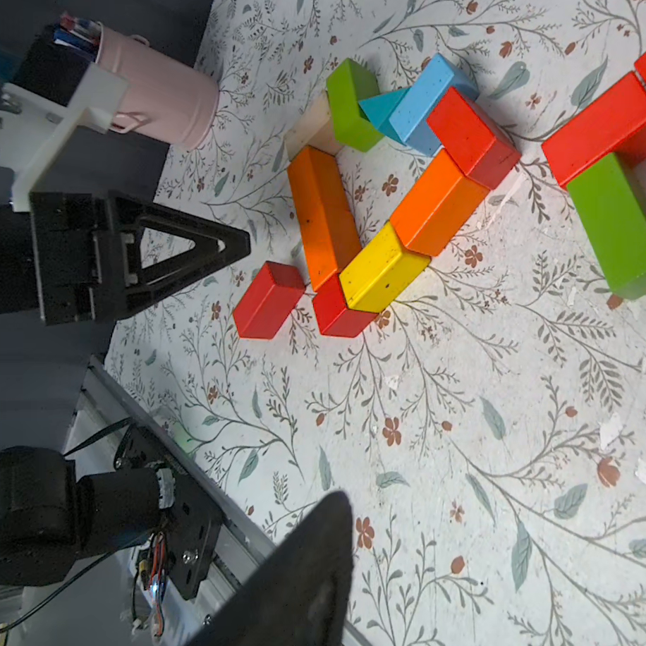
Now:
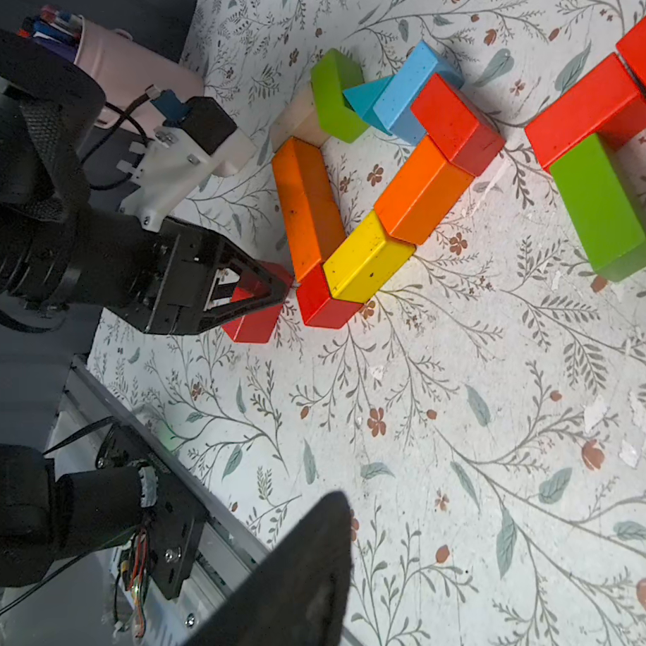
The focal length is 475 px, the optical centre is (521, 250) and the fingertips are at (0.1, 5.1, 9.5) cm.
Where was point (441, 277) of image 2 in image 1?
[457, 289]
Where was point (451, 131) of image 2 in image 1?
[468, 145]
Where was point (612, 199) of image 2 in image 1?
[629, 218]
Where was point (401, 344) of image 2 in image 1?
[416, 355]
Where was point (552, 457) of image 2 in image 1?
[567, 472]
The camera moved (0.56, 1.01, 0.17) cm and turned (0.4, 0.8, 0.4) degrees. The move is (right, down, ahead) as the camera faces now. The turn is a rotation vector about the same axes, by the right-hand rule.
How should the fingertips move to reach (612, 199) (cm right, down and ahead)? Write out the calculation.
Match in image 1: (629, 218)
Lens distortion: small, but non-square pixels can throw off triangulation
Depth ≈ 22.2 cm
Right of the camera ≈ 4.2 cm
Down from the camera ≈ -2.2 cm
From the fingertips = (right, down, depth) − fingertips = (4.2, -2.2, 22.2) − (0.1, 5.1, 9.5) = (4.1, -7.3, 12.7) cm
If I closed now, would that point be between the fingertips? no
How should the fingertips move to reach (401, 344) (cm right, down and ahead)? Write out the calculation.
Match in image 1: (416, 355)
Lens distortion: small, but non-square pixels can throw off triangulation
Depth ≈ 31.6 cm
Right of the camera ≈ -8.0 cm
Down from the camera ≈ 5.8 cm
From the fingertips = (right, down, depth) − fingertips = (-8.0, 5.8, 31.6) − (0.1, 5.1, 9.5) = (-8.1, 0.7, 22.1) cm
If I closed now, would that point be between the fingertips? no
